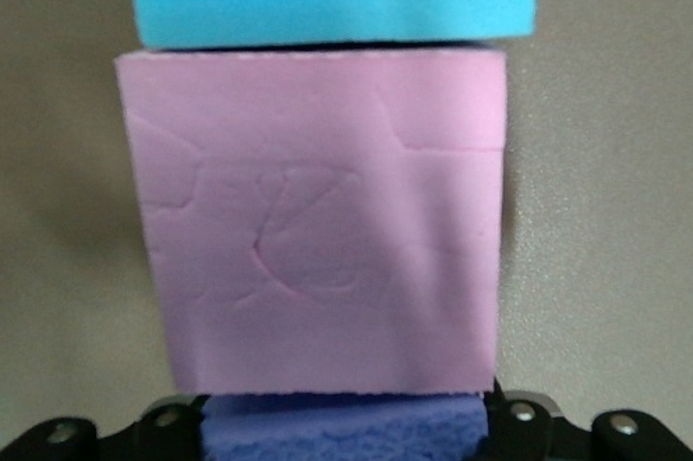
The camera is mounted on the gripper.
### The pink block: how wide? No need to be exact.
6 cm

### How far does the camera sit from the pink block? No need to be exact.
9 cm

